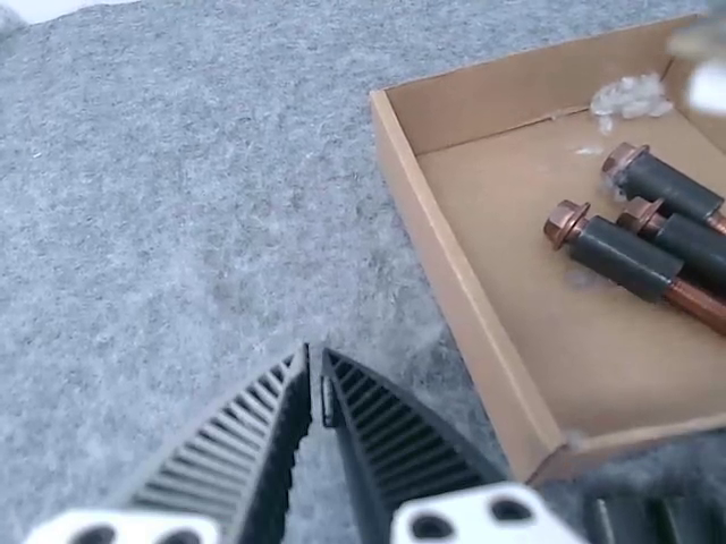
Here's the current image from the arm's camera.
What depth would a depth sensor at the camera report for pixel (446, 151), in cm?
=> Depth: 27 cm.
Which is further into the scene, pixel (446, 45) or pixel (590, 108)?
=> Pixel (446, 45) is further.
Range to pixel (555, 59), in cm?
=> Estimated at 24 cm.
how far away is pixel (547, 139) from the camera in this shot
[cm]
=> About 26 cm from the camera.
